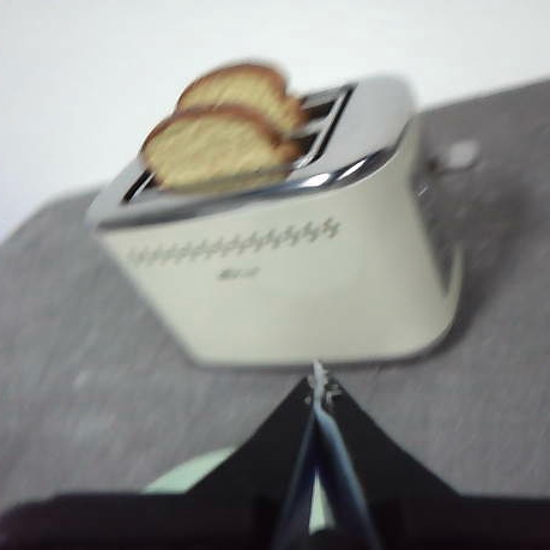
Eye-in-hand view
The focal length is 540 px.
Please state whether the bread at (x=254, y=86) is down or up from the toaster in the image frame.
Up.
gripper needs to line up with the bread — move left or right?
Left.
